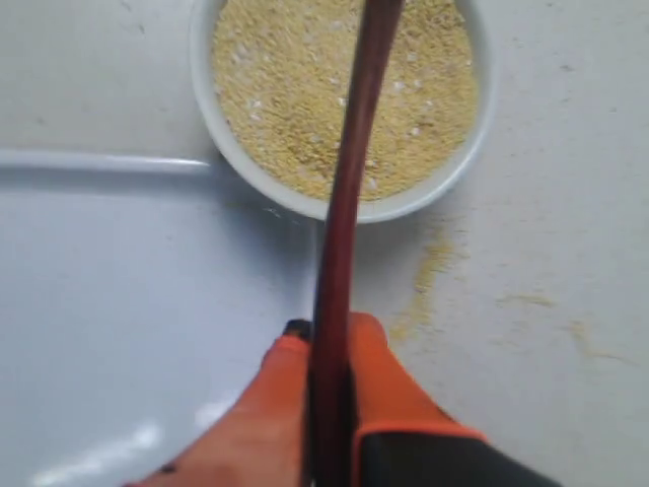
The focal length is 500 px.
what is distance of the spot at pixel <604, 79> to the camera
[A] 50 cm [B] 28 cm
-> B
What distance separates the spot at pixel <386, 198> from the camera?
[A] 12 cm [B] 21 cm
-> B
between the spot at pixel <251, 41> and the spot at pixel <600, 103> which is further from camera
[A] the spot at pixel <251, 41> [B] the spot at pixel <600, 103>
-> B
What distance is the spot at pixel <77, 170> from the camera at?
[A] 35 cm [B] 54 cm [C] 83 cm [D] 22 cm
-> D
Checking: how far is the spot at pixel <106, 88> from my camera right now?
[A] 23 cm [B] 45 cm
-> A
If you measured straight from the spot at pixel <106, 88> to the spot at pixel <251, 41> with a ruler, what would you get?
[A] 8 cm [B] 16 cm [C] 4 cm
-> A
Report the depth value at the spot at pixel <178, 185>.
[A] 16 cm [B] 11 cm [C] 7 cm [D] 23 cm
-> D
